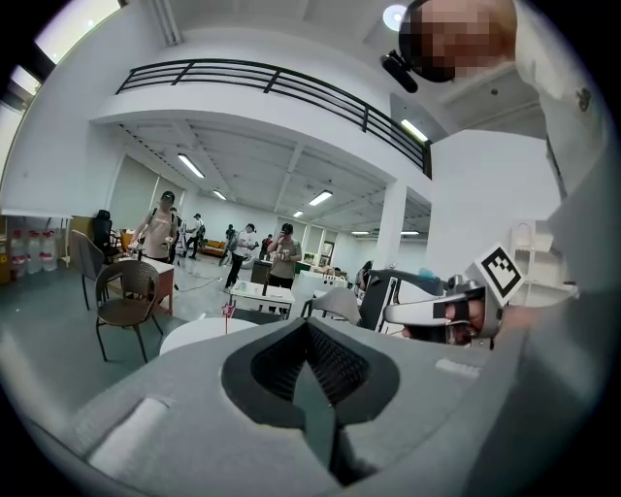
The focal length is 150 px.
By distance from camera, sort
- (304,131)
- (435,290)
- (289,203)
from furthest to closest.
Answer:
(289,203) → (304,131) → (435,290)

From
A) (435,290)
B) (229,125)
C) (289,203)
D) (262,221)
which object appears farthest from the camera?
(262,221)

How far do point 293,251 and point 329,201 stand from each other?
102.41 inches

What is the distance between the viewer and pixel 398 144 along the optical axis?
2181mm

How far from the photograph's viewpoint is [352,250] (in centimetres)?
505.2

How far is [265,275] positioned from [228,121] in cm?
332.9

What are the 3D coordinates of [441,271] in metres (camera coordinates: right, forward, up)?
(2.105, 1.842, -0.391)

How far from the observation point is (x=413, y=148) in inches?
88.62

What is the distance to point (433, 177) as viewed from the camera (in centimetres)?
215.9

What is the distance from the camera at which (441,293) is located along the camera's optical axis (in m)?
1.010

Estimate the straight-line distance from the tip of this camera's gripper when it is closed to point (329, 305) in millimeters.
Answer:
1446

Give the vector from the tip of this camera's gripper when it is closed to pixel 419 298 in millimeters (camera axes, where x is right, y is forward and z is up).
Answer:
(918, 900, -378)

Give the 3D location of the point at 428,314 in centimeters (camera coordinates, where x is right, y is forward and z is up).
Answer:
(14.6, 14.0, -8.2)

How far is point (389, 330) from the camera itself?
107.0cm

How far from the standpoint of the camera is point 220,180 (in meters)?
3.998

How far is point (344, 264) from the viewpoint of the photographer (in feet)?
16.449

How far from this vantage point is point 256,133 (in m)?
1.890

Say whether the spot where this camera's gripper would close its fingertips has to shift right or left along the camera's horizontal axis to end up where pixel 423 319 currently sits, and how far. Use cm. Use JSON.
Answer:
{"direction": "right", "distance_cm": 13.4}

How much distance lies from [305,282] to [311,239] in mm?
1479

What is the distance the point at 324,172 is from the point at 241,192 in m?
3.269

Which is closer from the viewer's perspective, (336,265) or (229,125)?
(229,125)

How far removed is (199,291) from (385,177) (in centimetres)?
406.1

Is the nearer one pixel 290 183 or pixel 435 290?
pixel 435 290

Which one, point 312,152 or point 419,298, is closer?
point 419,298

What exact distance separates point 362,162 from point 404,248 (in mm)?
4168

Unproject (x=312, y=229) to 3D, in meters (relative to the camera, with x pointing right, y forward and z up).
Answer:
(0.155, 4.922, 0.584)

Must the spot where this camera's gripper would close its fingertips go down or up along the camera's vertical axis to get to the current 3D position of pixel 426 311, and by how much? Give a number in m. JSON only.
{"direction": "down", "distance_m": 0.026}
